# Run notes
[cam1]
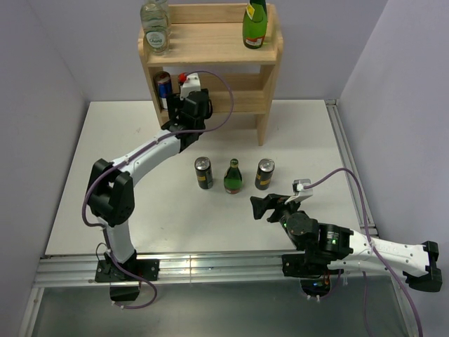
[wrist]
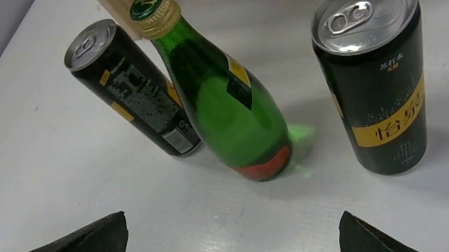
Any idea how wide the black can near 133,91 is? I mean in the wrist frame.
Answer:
5.4cm
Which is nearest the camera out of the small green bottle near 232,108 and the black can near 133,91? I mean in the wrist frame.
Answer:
The small green bottle
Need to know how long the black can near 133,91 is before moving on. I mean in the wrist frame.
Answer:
15.2cm
